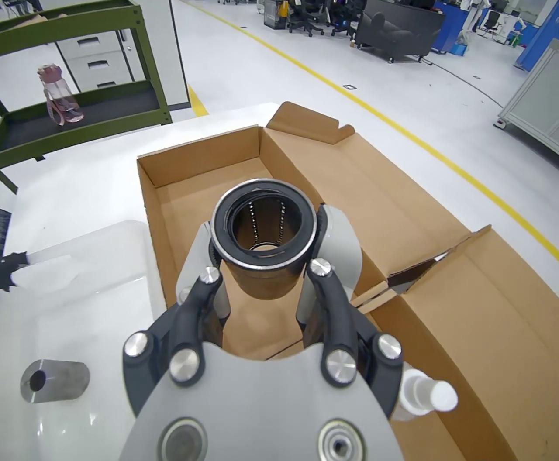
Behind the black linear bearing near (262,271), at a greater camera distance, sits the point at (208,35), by 10 feet.
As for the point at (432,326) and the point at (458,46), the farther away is the point at (458,46).
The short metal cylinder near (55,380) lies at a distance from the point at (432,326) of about 1 foot.
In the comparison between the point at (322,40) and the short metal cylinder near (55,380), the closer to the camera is the short metal cylinder near (55,380).
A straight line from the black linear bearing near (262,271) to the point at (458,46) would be 20 feet long.
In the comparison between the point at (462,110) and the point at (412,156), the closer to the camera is the point at (412,156).
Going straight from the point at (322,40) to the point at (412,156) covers 10 feet.
